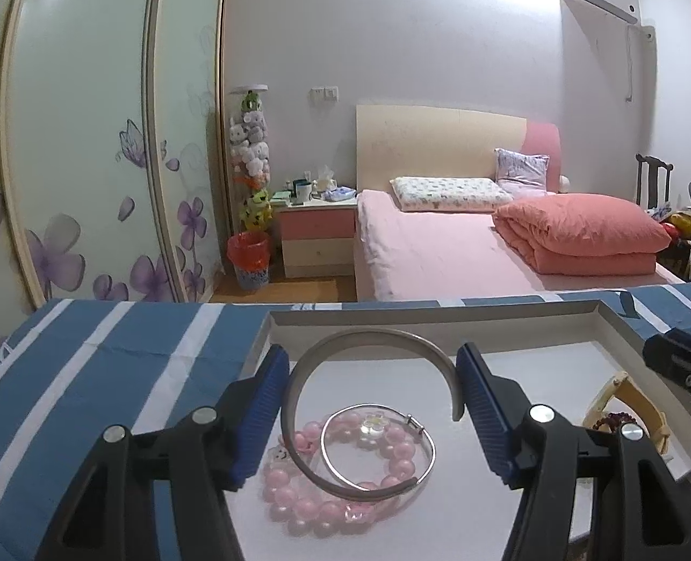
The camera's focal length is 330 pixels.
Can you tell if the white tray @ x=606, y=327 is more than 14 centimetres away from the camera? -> yes
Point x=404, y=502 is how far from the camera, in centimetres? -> ~15.1 centimetres
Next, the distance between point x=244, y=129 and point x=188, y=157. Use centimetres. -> ~40.4 centimetres
